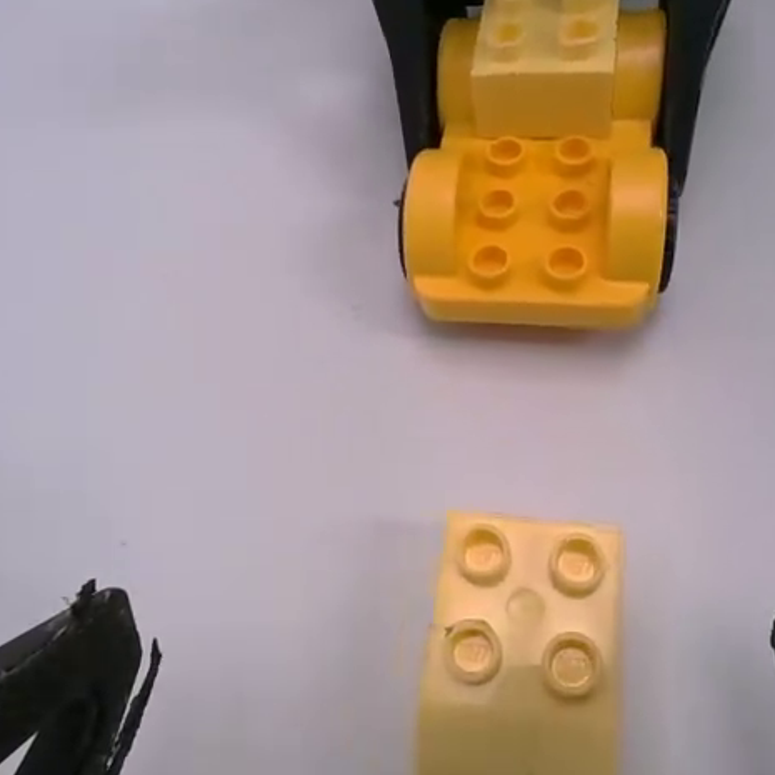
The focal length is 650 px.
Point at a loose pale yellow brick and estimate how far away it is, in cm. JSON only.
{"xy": [520, 685], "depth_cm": 10.5}
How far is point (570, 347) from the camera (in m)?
0.156
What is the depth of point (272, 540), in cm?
14.3
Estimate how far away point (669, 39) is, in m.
0.146
